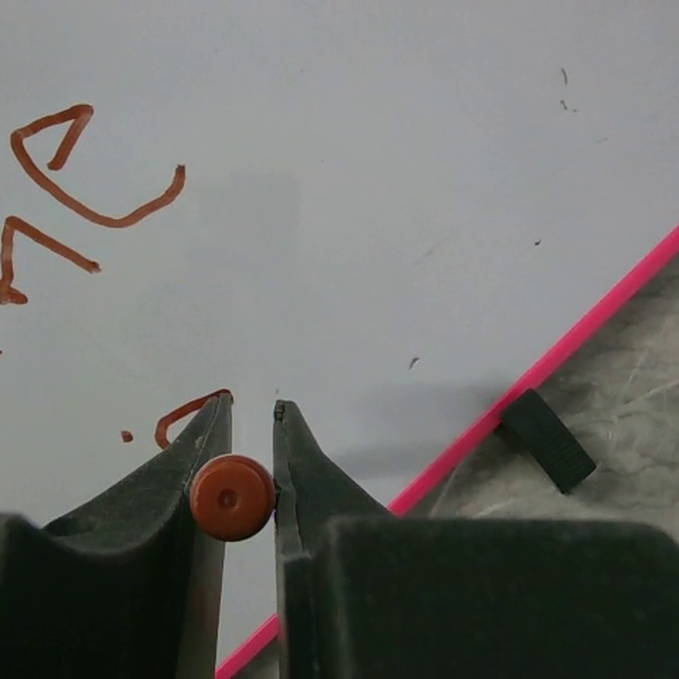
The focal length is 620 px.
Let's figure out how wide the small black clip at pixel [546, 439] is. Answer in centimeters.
1.4 centimeters
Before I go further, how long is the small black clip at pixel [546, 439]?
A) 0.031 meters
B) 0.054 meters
A)
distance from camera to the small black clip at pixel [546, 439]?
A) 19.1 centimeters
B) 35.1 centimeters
A)
